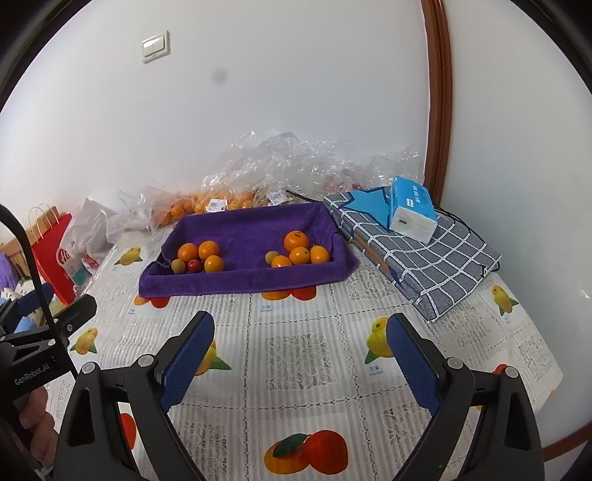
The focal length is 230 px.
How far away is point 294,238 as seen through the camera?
38.3cm

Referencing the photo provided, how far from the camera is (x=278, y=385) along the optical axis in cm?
22.2

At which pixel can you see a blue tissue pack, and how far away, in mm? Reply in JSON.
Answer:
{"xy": [413, 209], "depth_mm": 369}

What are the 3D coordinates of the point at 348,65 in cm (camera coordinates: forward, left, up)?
(44.7, -12.7, 49.5)

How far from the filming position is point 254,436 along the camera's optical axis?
0.174 meters

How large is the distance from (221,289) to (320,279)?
0.152 m

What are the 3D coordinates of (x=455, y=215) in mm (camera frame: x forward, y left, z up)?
(575, -474, 112)

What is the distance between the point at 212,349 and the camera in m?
0.262

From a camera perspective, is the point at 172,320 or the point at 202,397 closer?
the point at 202,397

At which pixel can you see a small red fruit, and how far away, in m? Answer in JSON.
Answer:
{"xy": [193, 265], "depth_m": 0.366}

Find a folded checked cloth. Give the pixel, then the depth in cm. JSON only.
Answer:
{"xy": [426, 255], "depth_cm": 36.3}

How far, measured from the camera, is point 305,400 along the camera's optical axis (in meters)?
0.207

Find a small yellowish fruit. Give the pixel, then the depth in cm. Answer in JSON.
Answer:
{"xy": [272, 256], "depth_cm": 37.4}

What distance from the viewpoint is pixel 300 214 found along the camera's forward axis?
48.5 cm

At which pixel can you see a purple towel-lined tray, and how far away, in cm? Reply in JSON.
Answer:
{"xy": [255, 285], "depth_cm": 33.4}

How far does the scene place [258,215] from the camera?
489 mm

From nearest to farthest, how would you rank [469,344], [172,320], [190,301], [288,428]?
[288,428]
[469,344]
[172,320]
[190,301]

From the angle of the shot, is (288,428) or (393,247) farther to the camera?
(393,247)

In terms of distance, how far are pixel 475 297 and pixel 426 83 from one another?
0.613 m

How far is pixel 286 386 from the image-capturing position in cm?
22.0

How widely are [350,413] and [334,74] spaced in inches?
27.27

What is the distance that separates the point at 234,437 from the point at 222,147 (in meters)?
0.629
